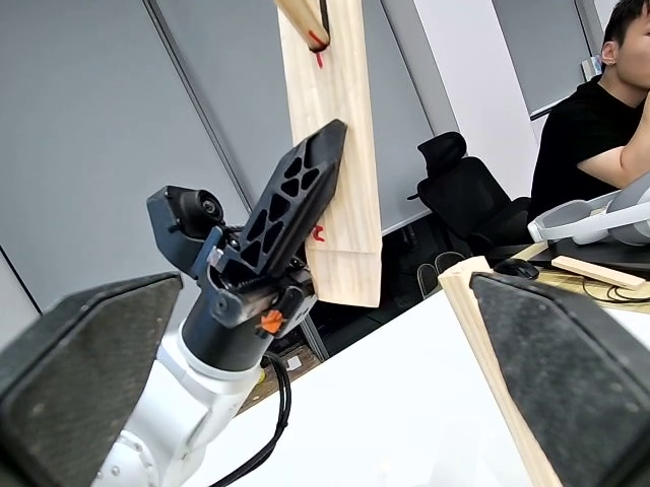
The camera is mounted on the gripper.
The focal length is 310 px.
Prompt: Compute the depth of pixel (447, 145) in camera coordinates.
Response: 138.2 cm

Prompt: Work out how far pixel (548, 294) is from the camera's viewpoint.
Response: 6.3 cm

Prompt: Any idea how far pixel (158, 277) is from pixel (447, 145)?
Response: 152.2 cm

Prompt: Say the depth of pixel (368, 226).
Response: 14.0 cm

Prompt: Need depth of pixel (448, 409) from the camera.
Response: 40.0 cm

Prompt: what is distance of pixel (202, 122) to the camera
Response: 133.6 cm

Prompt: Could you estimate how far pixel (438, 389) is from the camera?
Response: 44.3 cm

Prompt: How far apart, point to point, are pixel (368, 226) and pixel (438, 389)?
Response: 38.9 cm

